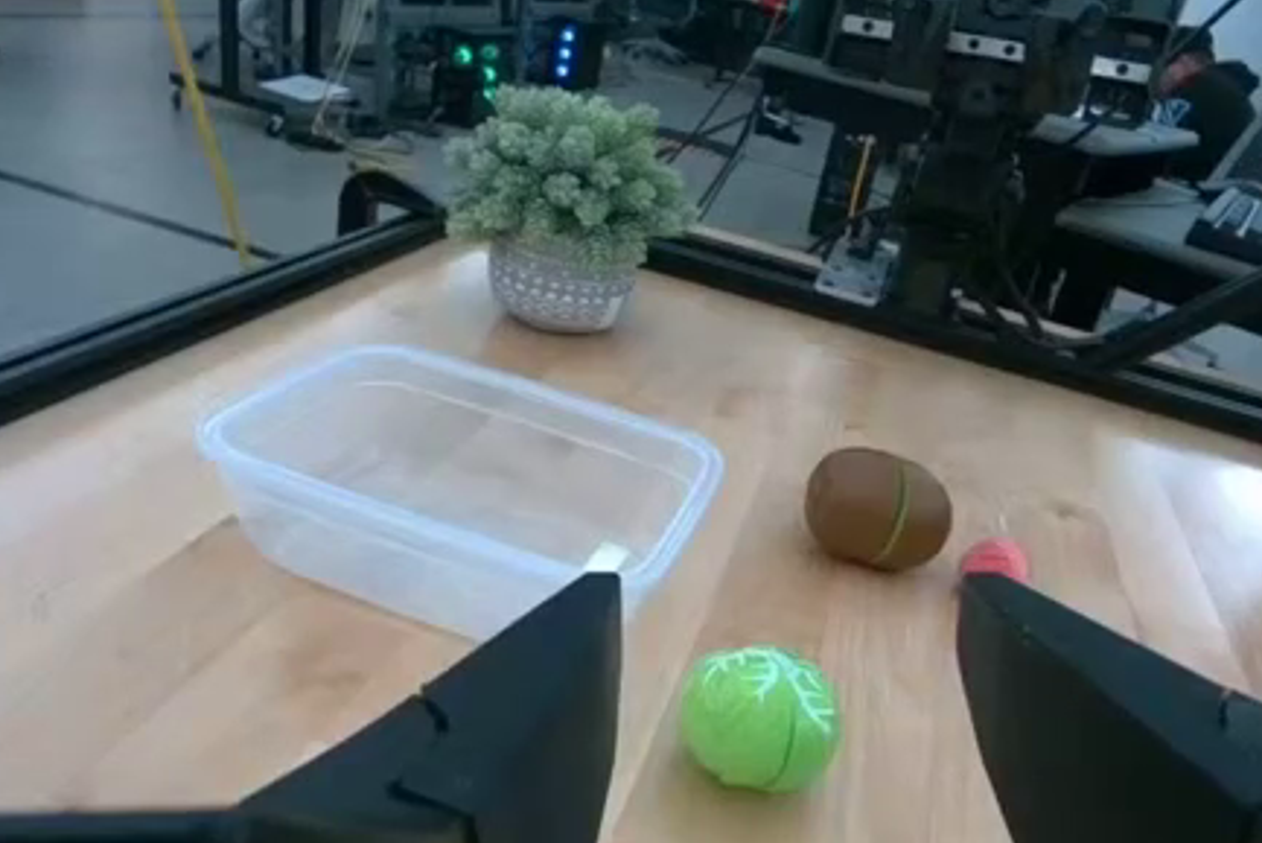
Prompt: Turn this photo 90° to the right: does the tupperware end up above or below the kiwi?
Response: above

Prompt: With x increasing rightward in the image, would sorting the list [the kiwi, the tupperware] by descending x leave it unchanged?
Response: yes

